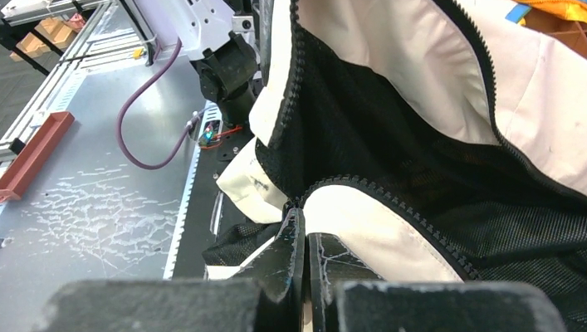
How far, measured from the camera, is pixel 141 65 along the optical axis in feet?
2.763

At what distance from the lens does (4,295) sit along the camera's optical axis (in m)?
0.508

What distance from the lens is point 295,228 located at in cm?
11.5

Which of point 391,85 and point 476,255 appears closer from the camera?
point 391,85

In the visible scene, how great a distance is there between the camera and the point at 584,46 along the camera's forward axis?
1.620ft

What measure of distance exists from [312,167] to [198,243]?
345mm

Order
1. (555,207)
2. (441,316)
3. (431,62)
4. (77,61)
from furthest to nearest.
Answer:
(77,61)
(555,207)
(431,62)
(441,316)

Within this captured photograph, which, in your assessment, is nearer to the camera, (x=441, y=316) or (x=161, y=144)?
(x=441, y=316)

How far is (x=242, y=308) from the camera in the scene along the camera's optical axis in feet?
0.110

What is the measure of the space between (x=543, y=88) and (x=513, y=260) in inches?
8.29

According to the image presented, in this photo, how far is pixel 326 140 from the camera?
0.627 feet

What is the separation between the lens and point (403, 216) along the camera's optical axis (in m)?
0.131

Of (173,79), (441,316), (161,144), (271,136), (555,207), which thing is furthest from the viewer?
(173,79)

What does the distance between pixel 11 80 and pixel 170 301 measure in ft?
11.683

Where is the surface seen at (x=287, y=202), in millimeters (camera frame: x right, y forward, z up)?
(-3, 176, -18)

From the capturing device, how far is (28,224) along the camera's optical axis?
1.935 feet

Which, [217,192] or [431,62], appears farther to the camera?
[217,192]

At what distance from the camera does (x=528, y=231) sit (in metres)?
0.364

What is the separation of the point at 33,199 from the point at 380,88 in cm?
65.4

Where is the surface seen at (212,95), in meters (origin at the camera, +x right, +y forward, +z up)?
(-0.122, 0.550, 0.105)

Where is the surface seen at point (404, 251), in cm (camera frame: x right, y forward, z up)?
(4.0, 12.6, -3.1)

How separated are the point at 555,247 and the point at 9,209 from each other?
2.613 ft

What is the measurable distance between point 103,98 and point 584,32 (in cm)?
88.1
